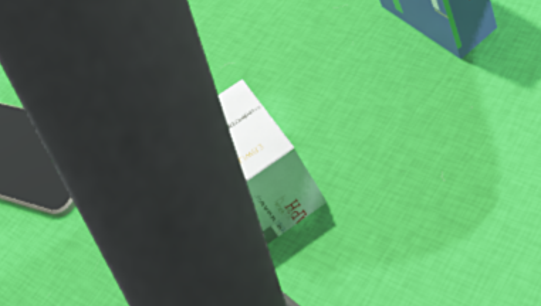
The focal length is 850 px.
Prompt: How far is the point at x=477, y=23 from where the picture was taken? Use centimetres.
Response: About 57.3 cm

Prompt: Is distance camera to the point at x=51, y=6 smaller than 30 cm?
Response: Yes

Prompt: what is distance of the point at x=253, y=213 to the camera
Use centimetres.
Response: About 31.4 cm

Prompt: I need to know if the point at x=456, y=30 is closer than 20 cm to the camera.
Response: No

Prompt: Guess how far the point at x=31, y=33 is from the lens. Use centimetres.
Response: About 22.7 cm

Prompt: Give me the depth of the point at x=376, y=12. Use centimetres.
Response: About 64.2 cm

